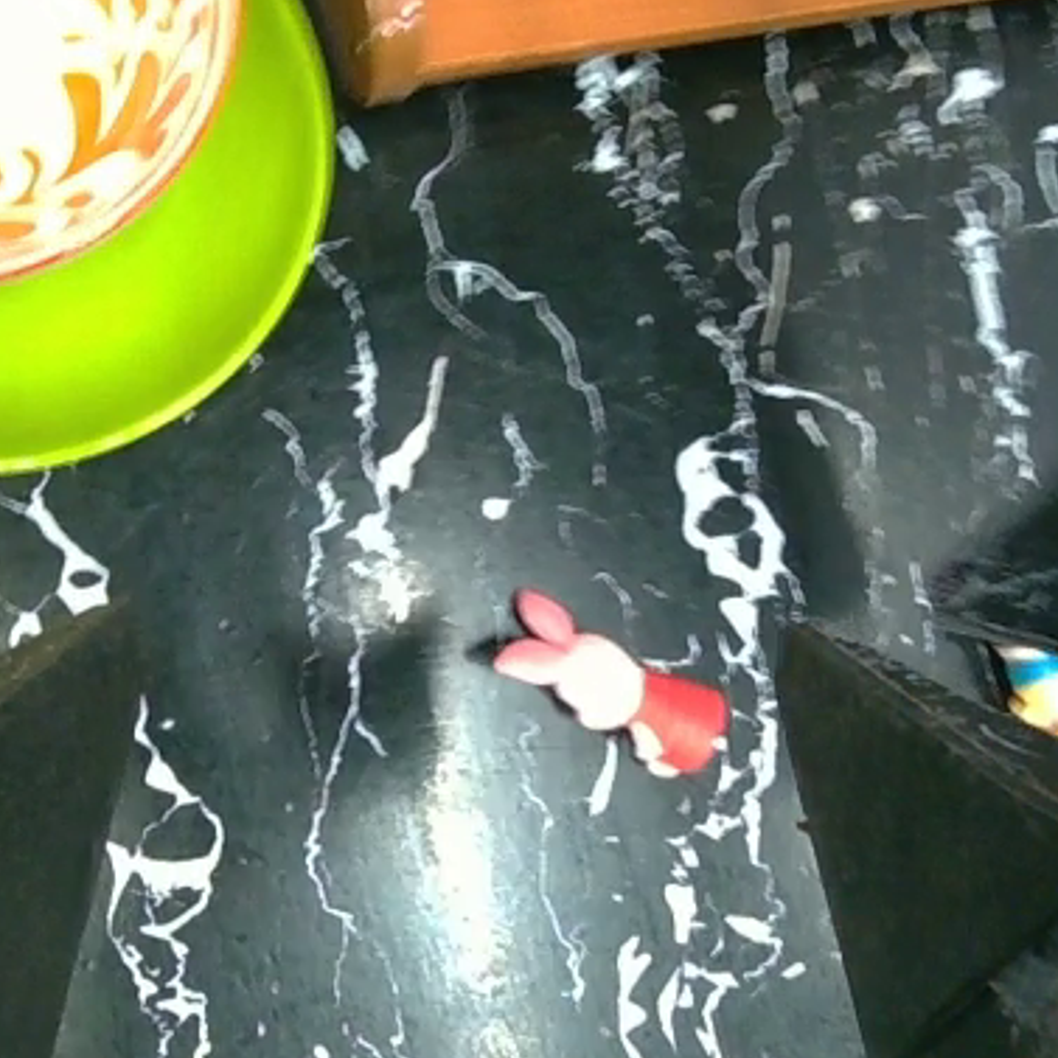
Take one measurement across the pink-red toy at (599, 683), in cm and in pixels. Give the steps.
Actual span ≈ 5.3 cm
Edges: (520, 640), (717, 748)
Apparent span = √((717 - 520)² + (748 - 640)²) = 225 px
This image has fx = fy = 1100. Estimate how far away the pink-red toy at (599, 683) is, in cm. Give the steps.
Depth = focal length · actual span / apparent span = 1100 · 5.3 / 225 = 25.9 cm
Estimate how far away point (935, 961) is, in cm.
10.0
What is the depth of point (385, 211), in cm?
27.1
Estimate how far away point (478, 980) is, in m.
0.259
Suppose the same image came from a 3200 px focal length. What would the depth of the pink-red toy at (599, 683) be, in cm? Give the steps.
Depth = focal length · actual span / apparent span = 3200 · 5.3 / 225 = 75.4 cm
